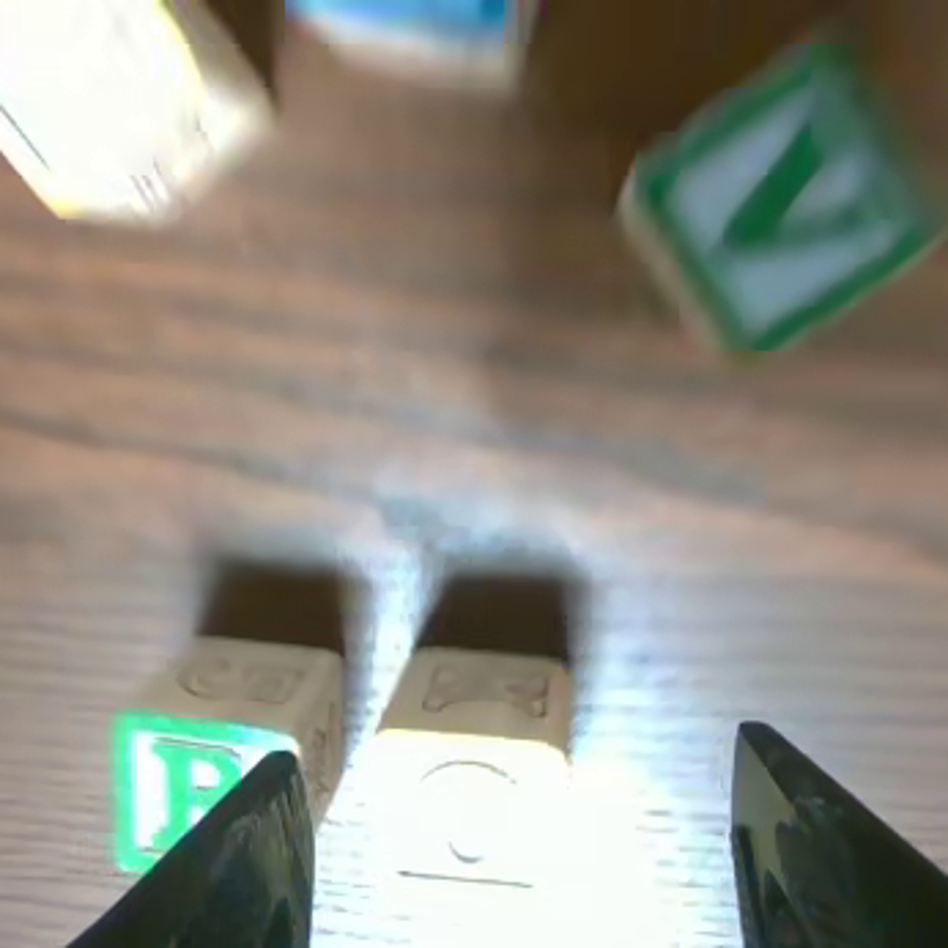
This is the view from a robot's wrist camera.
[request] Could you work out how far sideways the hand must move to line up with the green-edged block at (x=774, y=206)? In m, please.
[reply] My estimate is 0.035 m to the right.
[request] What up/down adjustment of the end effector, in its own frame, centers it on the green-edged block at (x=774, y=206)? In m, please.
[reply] You need 0.057 m up.
